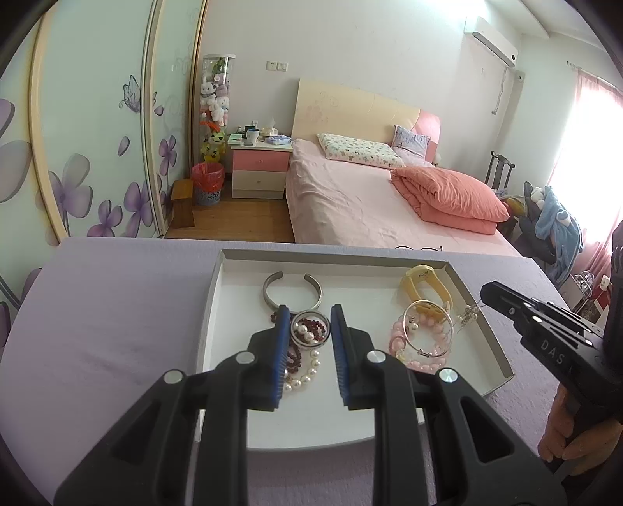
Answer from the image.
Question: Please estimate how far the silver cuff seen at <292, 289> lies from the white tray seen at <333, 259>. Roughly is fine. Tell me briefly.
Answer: Somewhere around 6 cm.

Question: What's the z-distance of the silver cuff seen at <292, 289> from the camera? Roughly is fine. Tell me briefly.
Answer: Its depth is about 28 cm.

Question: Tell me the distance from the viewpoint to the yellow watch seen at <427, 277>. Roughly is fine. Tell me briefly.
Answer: 30 cm.

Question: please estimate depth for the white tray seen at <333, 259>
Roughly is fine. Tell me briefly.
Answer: Depth: 29 cm.

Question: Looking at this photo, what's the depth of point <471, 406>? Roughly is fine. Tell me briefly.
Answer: 5 cm, roughly.

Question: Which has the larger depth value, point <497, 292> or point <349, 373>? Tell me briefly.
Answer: The farther one is point <497, 292>.

